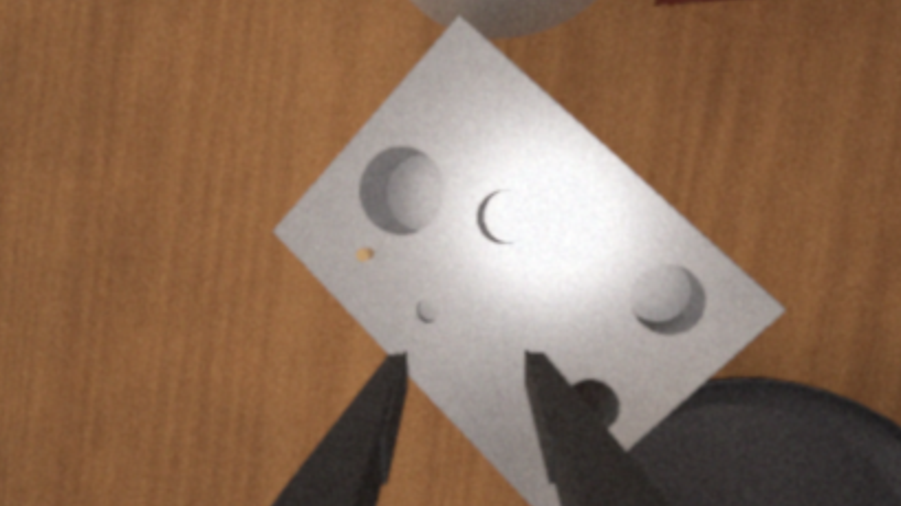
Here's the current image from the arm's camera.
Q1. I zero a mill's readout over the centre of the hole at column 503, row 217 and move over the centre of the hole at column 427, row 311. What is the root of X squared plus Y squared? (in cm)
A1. 5.3

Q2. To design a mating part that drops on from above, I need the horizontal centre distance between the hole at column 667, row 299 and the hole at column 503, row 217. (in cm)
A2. 7.3

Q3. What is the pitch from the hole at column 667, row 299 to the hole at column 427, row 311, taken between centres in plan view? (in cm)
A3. 9.9

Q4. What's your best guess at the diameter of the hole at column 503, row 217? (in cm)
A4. 2.4

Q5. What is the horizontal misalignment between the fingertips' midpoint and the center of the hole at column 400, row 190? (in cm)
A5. 6.9

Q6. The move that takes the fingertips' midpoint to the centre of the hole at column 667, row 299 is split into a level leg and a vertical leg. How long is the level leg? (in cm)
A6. 7.0

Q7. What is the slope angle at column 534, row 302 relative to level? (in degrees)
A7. 0

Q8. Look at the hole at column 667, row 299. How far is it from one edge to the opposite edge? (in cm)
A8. 2.9

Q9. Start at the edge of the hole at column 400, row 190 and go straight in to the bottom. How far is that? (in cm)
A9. 3.7

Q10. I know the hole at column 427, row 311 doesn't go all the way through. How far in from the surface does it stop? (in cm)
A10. 0.6

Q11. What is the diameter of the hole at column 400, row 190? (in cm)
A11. 4.0

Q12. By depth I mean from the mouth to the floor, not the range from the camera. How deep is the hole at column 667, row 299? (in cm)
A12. 2.4

